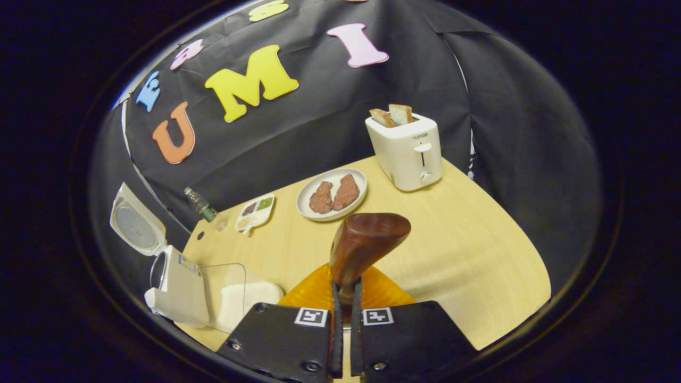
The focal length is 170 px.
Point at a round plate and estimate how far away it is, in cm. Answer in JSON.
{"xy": [334, 174], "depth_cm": 52.7}
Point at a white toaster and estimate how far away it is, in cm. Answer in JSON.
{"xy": [405, 144], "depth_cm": 28.8}
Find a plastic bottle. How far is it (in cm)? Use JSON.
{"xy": [202, 206], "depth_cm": 46.1}
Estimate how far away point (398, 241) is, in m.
0.073
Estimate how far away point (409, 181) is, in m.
0.346
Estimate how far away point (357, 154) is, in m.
0.700
